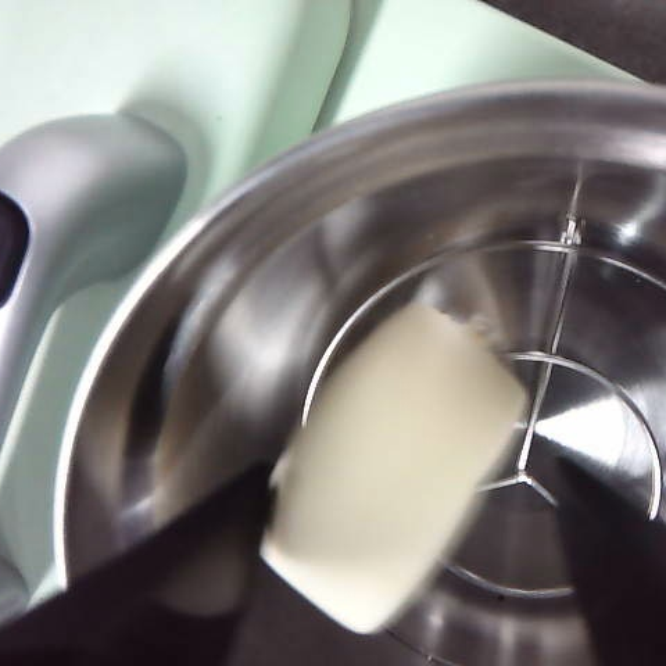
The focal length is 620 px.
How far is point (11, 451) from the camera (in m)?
0.147
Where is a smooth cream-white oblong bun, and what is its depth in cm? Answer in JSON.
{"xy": [410, 422], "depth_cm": 10.7}
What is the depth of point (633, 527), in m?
0.092
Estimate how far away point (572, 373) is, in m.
0.156
